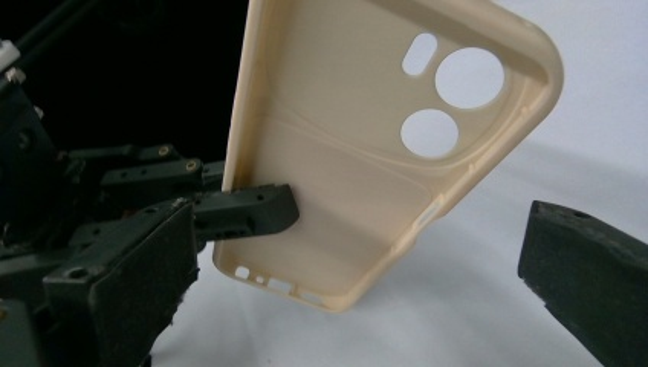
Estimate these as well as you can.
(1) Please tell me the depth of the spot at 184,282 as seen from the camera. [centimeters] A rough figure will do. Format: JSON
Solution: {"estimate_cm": 8}
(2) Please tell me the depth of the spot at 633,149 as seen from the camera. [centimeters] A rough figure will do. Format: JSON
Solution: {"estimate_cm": 18}
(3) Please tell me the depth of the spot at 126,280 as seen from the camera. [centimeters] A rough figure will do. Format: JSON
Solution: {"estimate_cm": 6}
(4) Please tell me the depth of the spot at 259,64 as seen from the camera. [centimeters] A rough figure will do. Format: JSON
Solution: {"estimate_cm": 11}
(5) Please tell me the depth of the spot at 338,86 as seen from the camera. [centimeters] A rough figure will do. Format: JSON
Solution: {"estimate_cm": 11}
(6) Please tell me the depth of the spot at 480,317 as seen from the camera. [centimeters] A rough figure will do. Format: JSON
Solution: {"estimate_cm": 17}
